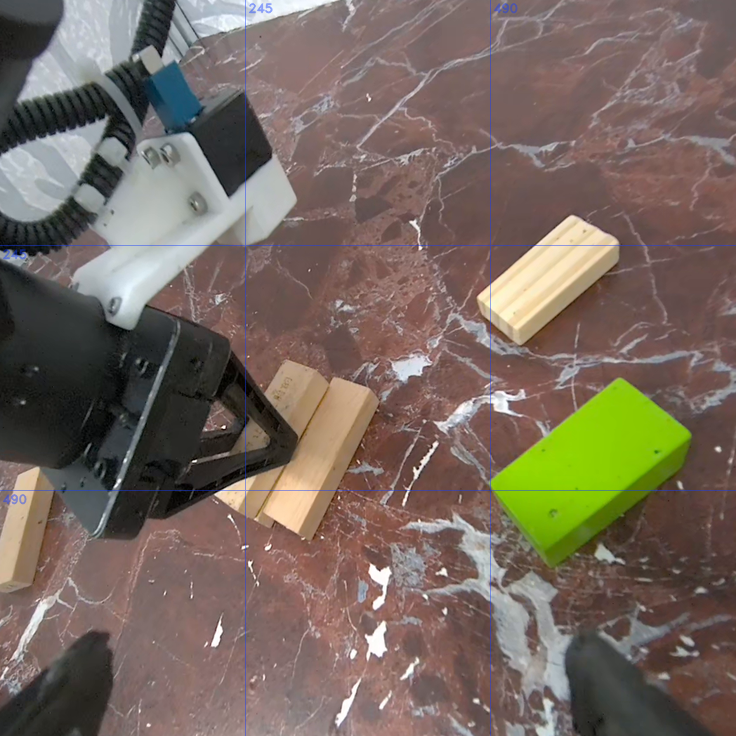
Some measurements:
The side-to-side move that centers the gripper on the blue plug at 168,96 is 5.4 centimetres left.
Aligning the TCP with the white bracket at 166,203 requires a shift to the left.
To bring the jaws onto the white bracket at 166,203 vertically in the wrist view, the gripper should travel 6.4 centimetres up.
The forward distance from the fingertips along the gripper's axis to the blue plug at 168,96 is 12.6 centimetres.
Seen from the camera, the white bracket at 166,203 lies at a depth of 17.4 centimetres.
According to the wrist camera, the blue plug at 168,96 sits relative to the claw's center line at 9.7 centimetres up.
